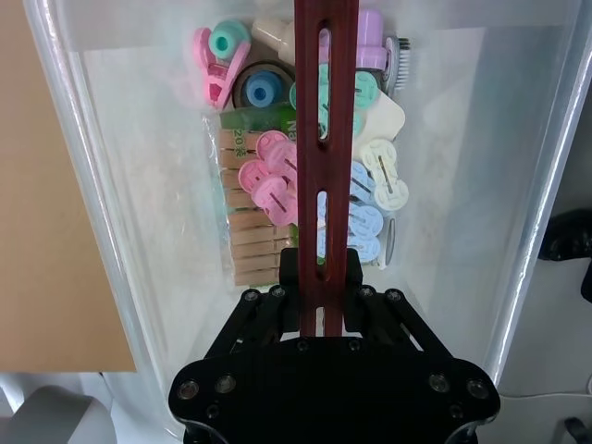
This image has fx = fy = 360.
Tell me the distance from the viewpoint to the spot at pixel (x=92, y=349). -> 44.2 centimetres
What distance is the spot at pixel (x=21, y=425) from the camera at? -> 46.8 centimetres
Along the optical axis, what's the offset from the spot at pixel (x=115, y=21) to the spot at pixel (x=60, y=258)? -> 13.0 centimetres
